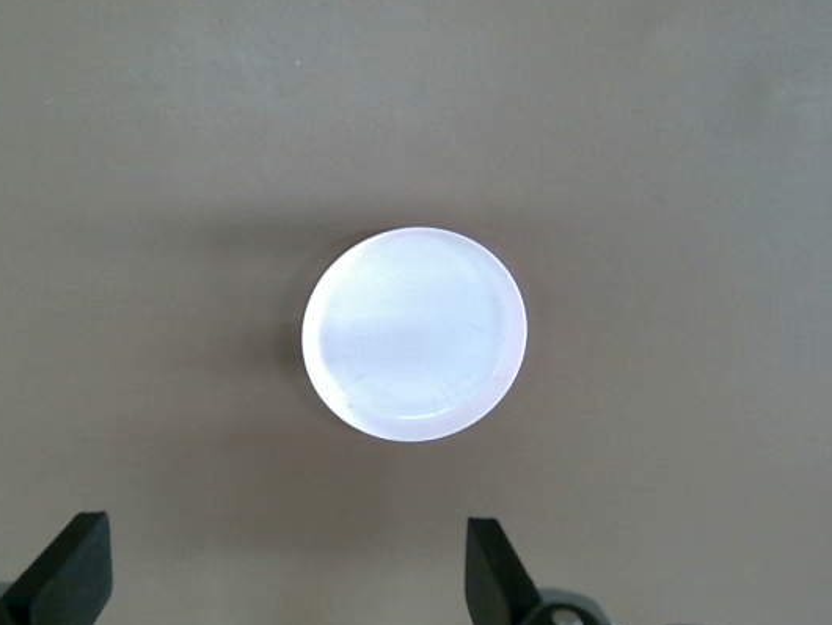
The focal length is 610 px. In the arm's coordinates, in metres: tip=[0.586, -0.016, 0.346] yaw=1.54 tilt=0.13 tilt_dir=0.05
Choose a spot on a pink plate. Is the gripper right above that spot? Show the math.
Pink plate: at (413, 333)
Spot straight below the gripper: (311, 280)
Error right in the image: about 0.085 m
Error up in the image: about -0.046 m
Image right, in the arm's axes = (cos(yaw), sin(yaw)) = (cos(1.54), sin(1.54)) = (0.031, 1.000)
Image up, in the arm's axes = (-sin(yaw), cos(yaw)) = (-1.000, 0.031)
Move = error right * image right + error up * image up = 0.085 * (0.031, 1.000) + (-0.046) * (-1.000, 0.031) = (0.049, 0.084) m
New position = tip + move = (0.586, -0.016) + (0.049, 0.084) = (0.635, 0.068) m
Length of the move = sqrt(0.049^2 + 0.084^2) = 0.097 m
Lined up (within 0.02 m)? 0.097 >= 0.02, so no
